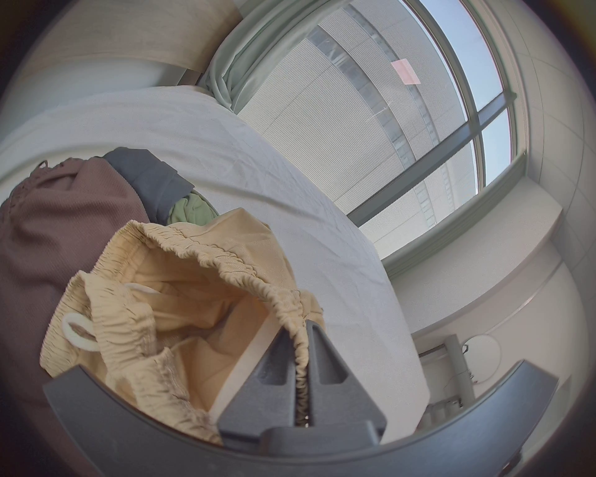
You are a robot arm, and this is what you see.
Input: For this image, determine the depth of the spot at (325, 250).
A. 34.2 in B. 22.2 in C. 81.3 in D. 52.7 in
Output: B. 22.2 in
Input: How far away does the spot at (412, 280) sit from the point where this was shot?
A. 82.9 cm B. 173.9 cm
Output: B. 173.9 cm
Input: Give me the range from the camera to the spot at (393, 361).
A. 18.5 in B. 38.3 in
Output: A. 18.5 in
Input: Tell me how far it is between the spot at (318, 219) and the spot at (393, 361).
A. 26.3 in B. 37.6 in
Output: A. 26.3 in
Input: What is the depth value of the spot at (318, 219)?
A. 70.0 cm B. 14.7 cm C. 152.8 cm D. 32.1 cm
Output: A. 70.0 cm
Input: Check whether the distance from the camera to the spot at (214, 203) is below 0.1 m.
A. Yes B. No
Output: B. No
